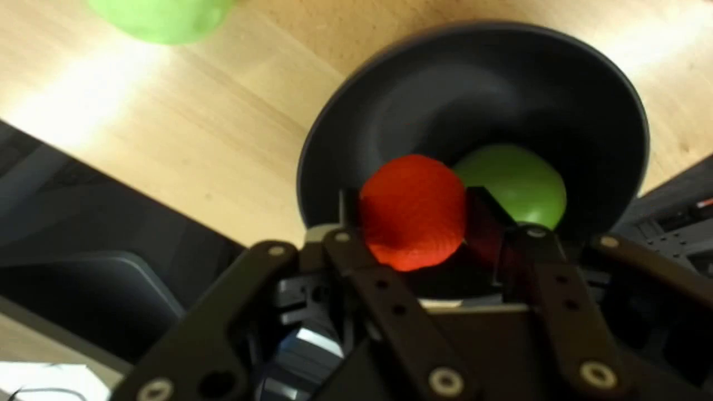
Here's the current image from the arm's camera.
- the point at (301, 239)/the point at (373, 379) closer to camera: The point at (373, 379).
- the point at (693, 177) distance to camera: 1182 millimetres.
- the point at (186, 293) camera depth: 1158 millimetres.
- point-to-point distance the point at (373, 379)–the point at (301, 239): 247 millimetres.
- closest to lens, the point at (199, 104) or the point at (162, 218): The point at (199, 104).
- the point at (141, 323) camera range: 1187 millimetres.
